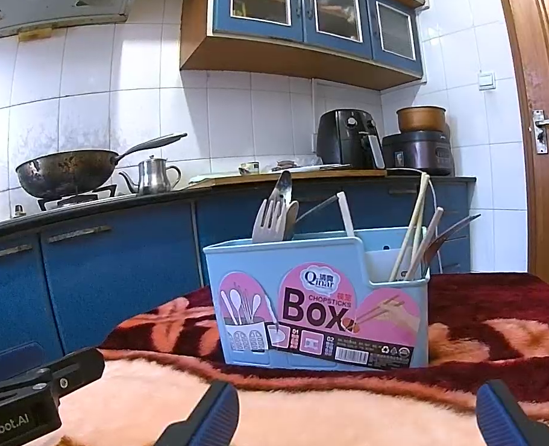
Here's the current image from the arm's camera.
Q: Depth reading at the wooden fork located at (269, 219), in inches? No need to be exact.
A: The image puts the wooden fork located at (269, 219) at a depth of 12 inches.
Q: Which is the more distant of pixel (115, 208) and pixel (217, 298)?
A: Of pixel (115, 208) and pixel (217, 298), the one with the larger depth is pixel (115, 208).
Q: how far apart the wooden fork located at (269, 219) and pixel (84, 174)
Measure in inches. No need to be exact.
A: Between the wooden fork located at (269, 219) and pixel (84, 174), the distance is 32 inches.
Q: Judging by depth only, is pixel (456, 102) nearer to the viewer than the light-blue utensil box located at (320, 304)? Return a boolean.
A: false
